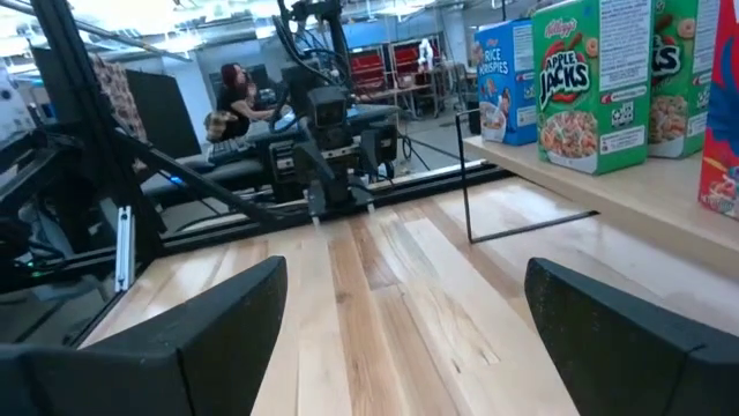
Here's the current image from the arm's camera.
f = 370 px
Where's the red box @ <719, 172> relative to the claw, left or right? Right
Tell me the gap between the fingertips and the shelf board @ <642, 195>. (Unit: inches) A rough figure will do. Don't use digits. Eight inches
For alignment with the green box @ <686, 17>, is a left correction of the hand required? No
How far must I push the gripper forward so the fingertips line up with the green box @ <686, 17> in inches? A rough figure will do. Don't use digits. Seven inches
